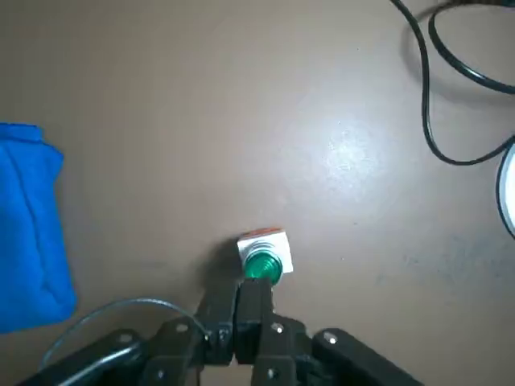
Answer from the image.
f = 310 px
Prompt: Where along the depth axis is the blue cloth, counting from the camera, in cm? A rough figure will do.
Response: 26

